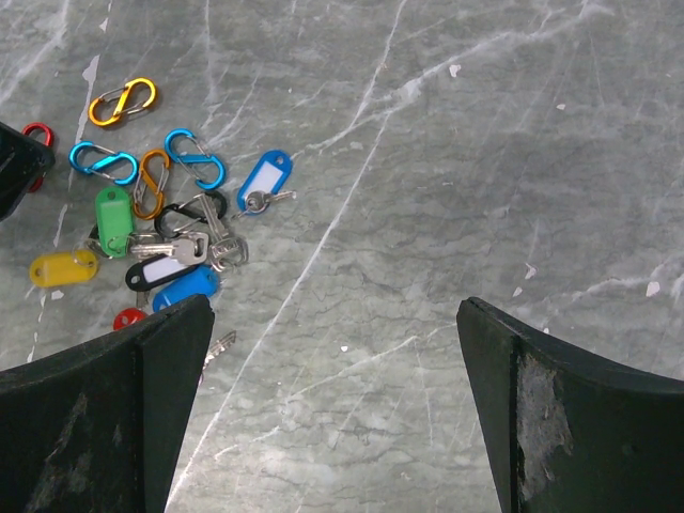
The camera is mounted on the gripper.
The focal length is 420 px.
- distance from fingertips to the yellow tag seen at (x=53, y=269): 9.6 inches.
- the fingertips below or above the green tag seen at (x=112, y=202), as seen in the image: Below.
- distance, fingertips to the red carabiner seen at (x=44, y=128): 11.1 inches.
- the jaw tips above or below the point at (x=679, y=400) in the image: Above.
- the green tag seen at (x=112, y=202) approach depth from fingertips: 5.0 inches.
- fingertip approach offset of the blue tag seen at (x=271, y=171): 5.6 inches.
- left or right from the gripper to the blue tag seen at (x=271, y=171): Left.
